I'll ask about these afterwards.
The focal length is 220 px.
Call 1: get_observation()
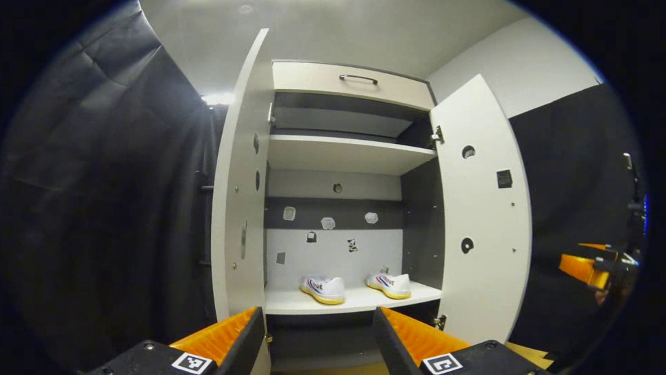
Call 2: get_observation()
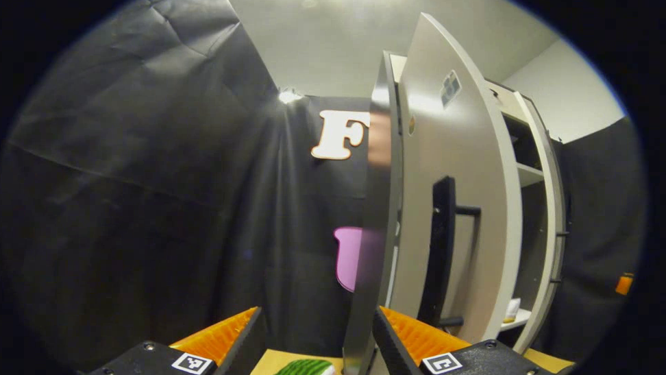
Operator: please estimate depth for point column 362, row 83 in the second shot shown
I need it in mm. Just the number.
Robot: 1079
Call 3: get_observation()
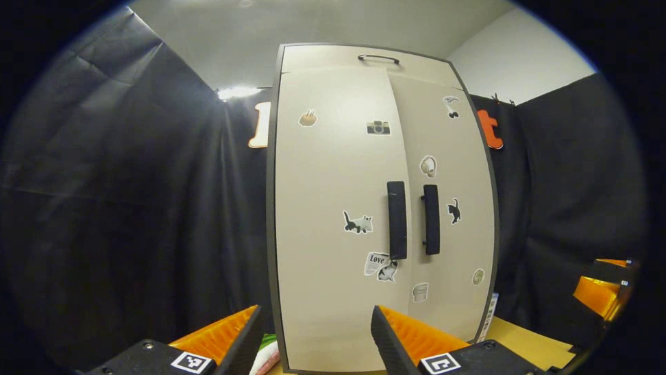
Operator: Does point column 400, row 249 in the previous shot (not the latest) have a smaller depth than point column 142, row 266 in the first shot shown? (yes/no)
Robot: Yes
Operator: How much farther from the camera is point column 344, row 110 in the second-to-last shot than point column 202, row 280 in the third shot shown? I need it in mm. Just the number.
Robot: 353
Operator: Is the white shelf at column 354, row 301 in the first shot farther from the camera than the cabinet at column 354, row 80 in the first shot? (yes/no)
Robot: No
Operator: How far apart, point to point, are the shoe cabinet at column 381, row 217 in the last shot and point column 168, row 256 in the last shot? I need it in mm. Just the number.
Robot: 681
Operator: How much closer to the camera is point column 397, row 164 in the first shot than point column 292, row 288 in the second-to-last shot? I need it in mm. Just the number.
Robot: 133
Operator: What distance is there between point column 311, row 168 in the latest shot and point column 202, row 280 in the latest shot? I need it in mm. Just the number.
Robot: 748
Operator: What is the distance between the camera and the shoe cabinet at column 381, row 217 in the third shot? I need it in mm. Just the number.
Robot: 337
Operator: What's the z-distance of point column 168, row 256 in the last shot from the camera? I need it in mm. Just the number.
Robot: 537
